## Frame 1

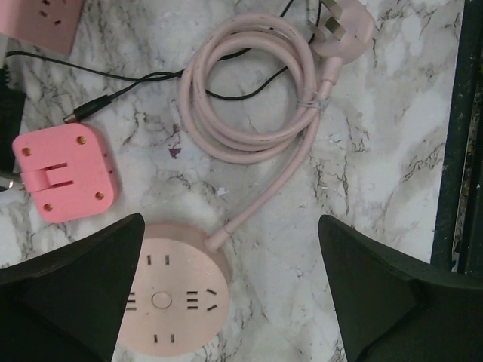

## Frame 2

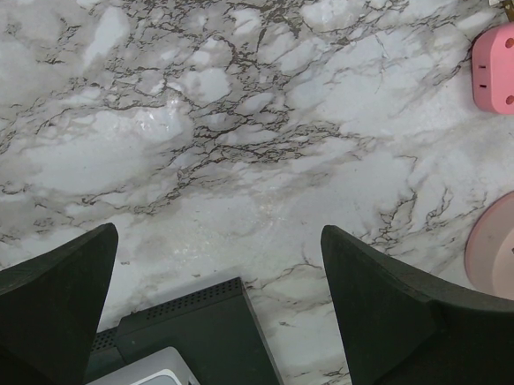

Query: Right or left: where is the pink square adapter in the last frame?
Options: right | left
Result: right
